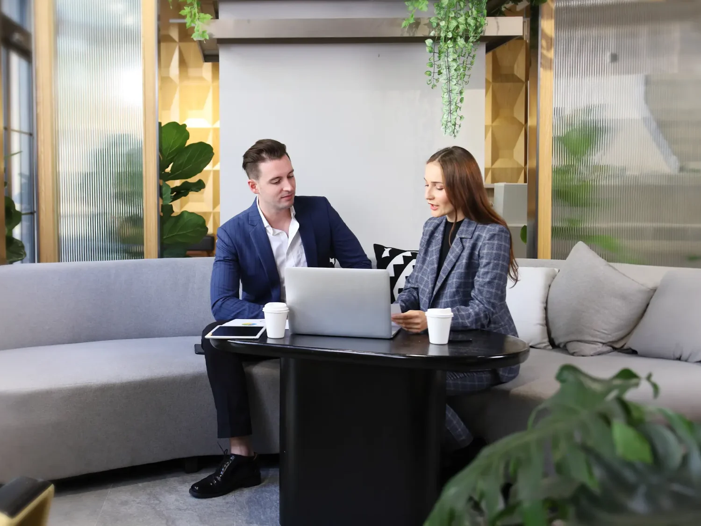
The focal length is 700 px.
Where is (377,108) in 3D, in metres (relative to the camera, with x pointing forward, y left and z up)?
(3.52, -0.13, 0.77)

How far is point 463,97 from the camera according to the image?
3.38 metres

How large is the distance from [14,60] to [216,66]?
306 cm

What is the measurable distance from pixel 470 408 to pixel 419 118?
161cm

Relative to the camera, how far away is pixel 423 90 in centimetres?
350

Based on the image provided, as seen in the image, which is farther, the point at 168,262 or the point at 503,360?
the point at 168,262

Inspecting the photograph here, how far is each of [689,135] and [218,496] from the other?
7.27ft

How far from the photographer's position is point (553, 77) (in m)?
3.32

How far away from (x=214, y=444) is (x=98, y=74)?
1.82m

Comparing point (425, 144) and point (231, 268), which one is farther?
point (425, 144)

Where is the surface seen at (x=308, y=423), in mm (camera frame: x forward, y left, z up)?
(2063, 123, -470)

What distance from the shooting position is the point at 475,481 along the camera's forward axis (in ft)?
1.91

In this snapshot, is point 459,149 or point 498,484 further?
point 459,149

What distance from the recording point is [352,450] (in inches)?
80.2

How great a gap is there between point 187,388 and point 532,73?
2.22m

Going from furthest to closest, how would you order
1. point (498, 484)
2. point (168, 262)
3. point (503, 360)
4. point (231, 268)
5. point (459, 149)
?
point (168, 262) → point (231, 268) → point (459, 149) → point (503, 360) → point (498, 484)

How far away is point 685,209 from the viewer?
2.87 meters

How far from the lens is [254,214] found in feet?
9.28

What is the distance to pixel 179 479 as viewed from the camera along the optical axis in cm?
261

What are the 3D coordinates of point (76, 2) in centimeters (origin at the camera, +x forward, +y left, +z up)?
(329, 127, 121)

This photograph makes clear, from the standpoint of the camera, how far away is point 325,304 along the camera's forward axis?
198cm

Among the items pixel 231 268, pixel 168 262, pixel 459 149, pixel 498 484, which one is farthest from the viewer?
pixel 168 262

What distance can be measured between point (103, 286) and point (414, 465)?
5.63 feet
